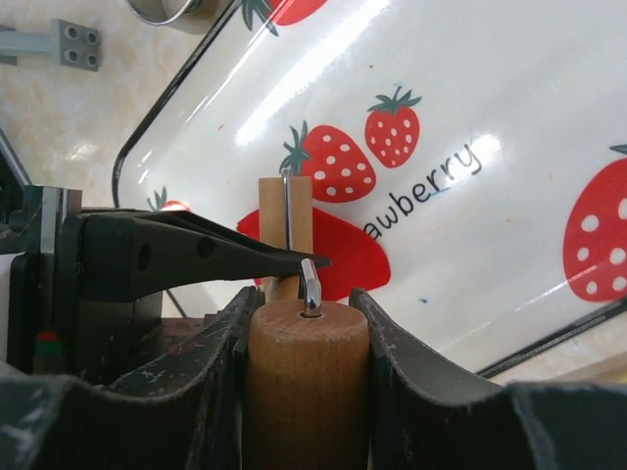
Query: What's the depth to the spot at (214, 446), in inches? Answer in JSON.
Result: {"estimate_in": 3.0}
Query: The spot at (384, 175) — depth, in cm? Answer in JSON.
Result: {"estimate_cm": 24.9}
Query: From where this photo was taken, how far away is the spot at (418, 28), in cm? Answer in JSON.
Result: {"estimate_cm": 22.7}
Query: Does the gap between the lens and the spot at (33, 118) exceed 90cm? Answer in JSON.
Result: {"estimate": false}
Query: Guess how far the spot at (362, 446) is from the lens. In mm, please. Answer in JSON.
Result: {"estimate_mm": 98}
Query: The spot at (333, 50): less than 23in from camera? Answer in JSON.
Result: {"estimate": true}
